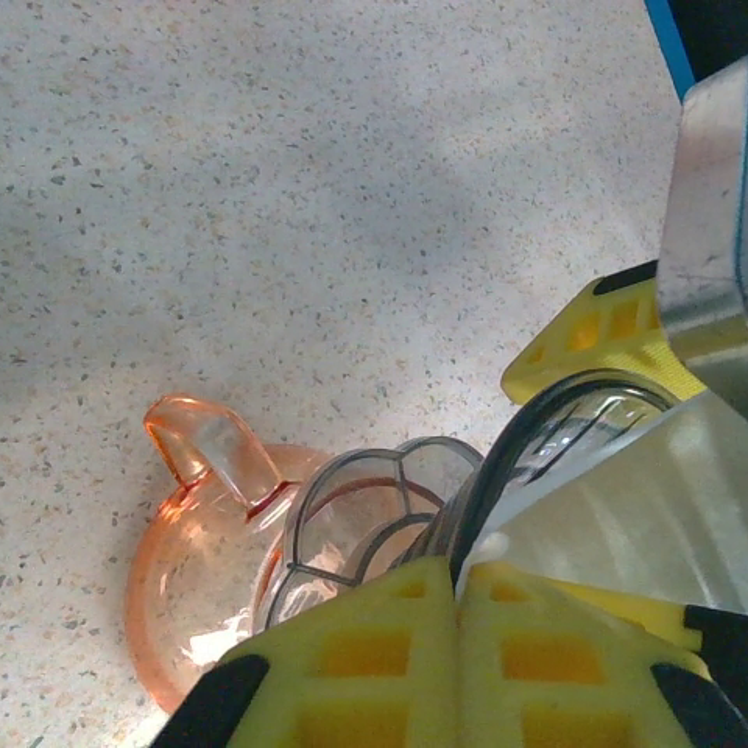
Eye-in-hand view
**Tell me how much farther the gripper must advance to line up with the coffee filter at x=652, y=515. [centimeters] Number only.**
1.4

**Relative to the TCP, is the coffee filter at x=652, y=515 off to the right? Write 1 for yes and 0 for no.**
1

